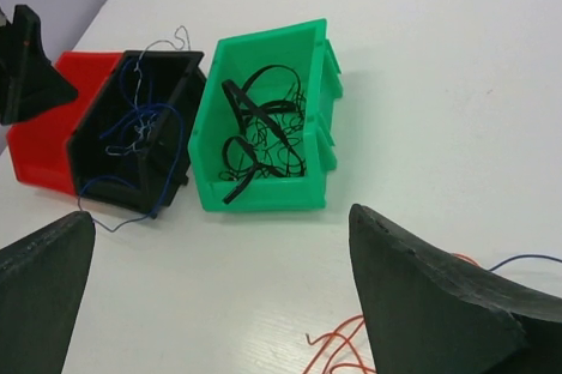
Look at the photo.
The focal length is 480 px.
Q: Could you figure out which of the red plastic bin near x=37, y=143 and the green plastic bin near x=298, y=47 is farther away? Return JSON.
A: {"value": "red plastic bin"}
Q: Tell me if the green plastic bin near x=298, y=47 would slide into a 200 mm opening without touching the sides. Return JSON.
A: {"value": true}
